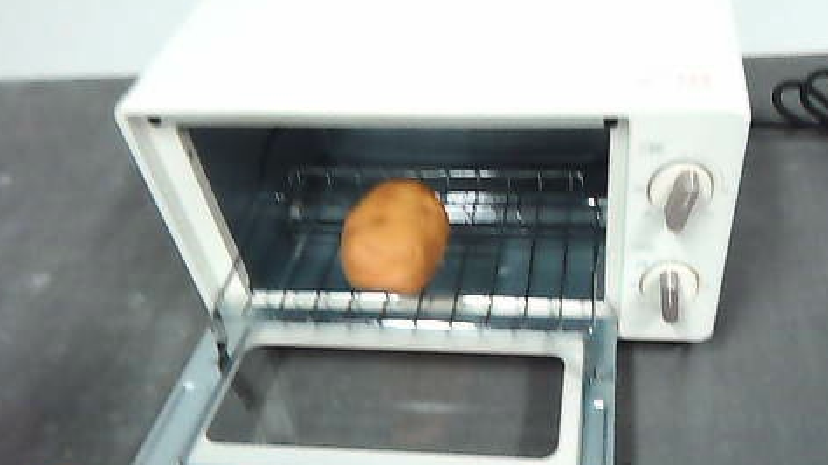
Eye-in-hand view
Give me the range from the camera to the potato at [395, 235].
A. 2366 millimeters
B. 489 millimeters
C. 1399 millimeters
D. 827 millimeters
B. 489 millimeters

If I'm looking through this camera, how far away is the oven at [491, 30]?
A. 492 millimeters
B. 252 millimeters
A. 492 millimeters

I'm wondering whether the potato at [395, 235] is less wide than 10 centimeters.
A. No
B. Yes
B. Yes

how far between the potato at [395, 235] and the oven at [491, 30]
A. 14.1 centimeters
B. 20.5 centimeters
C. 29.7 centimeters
A. 14.1 centimeters

